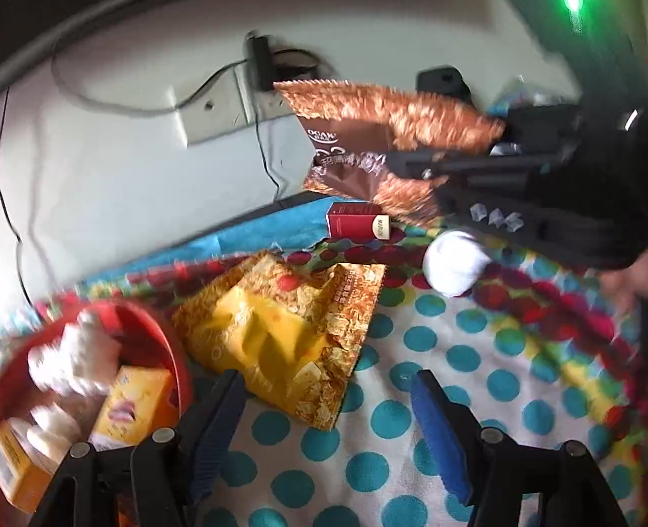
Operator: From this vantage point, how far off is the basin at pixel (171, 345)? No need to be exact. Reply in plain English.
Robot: The range from the camera to the basin at pixel (171, 345) is 19 cm.
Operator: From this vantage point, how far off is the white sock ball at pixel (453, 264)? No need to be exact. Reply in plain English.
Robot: The range from the camera to the white sock ball at pixel (453, 264) is 22 cm.
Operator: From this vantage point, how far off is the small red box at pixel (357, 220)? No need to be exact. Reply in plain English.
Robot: The range from the camera to the small red box at pixel (357, 220) is 30 cm.
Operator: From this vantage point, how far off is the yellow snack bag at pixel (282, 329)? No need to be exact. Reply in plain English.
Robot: The range from the camera to the yellow snack bag at pixel (282, 329) is 20 cm.
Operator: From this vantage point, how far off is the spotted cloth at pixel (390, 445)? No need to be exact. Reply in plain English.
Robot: The range from the camera to the spotted cloth at pixel (390, 445) is 15 cm.
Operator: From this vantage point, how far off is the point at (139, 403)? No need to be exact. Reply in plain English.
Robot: The range from the camera to the point at (139, 403) is 16 cm.
